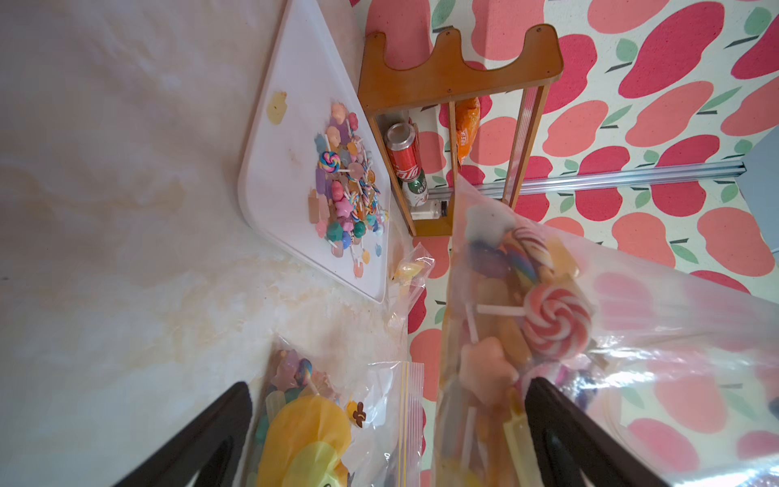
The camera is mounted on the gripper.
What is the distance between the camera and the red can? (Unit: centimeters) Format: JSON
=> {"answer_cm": 53.6}
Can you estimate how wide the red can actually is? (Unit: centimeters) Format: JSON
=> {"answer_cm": 6.1}
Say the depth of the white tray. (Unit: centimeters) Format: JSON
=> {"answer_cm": 30.6}
